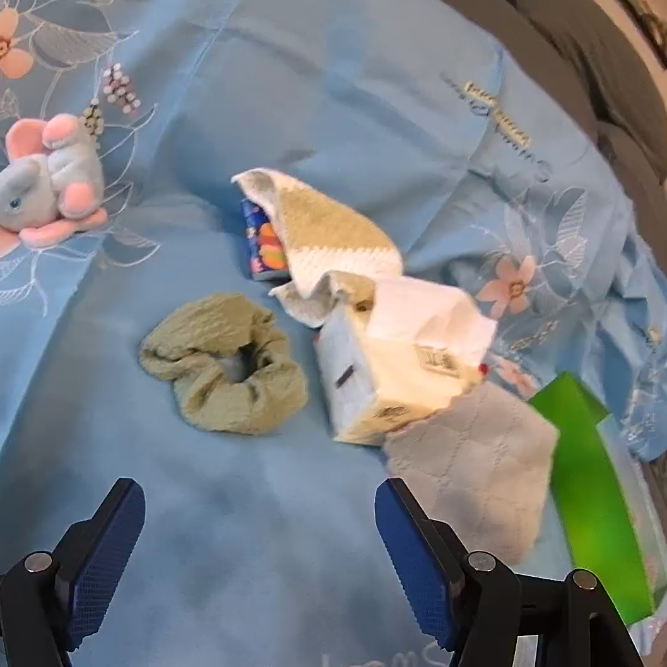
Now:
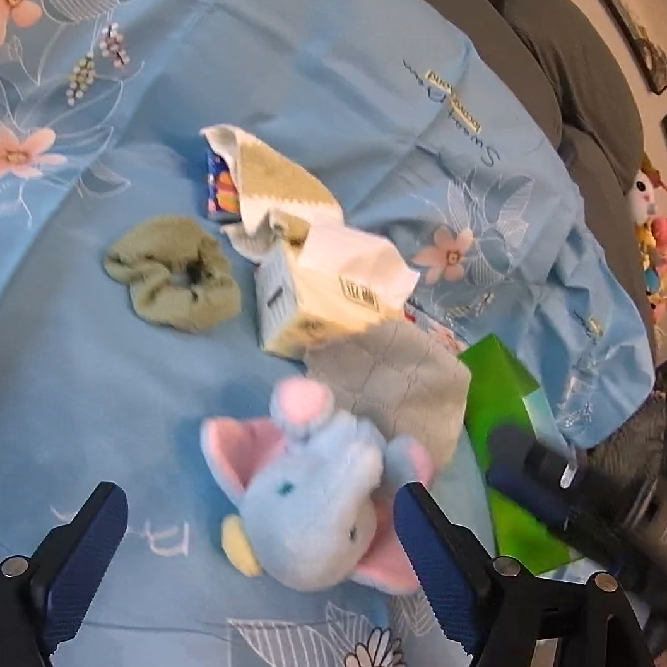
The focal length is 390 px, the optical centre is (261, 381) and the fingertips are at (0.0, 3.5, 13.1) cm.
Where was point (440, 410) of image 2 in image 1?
[526, 477]
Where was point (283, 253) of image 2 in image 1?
[348, 322]
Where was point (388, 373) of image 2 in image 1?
[475, 449]
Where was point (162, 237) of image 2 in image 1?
[206, 323]
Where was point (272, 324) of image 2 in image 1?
[344, 410]
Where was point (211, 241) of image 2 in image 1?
[263, 316]
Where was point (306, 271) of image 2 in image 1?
[377, 342]
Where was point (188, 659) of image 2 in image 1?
out of view
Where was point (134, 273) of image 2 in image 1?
[177, 370]
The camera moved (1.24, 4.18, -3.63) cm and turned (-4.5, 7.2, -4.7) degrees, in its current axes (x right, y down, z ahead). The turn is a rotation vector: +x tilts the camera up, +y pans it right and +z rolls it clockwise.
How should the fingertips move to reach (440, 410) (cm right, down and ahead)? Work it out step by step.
Match in image 1: (526, 477)
Lens distortion: too large to triangulate
Depth by eye: about 29.7 cm
Right of the camera: about 14.7 cm
Down from the camera: about 2.4 cm
Offset = (right, down, depth) - fingertips = (14.7, 2.4, 29.7) - (0.0, 3.5, 13.1) = (14.7, -1.1, 16.6) cm
Between the fingers? no
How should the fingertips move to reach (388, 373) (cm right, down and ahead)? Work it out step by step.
Match in image 1: (475, 449)
Lens distortion: too large to triangulate
Depth by eye: about 28.0 cm
Right of the camera: about 9.5 cm
Down from the camera: about -0.6 cm
Offset = (right, down, depth) - fingertips = (9.5, -0.6, 28.0) - (0.0, 3.5, 13.1) = (9.5, -4.1, 14.9) cm
Between the fingers? no
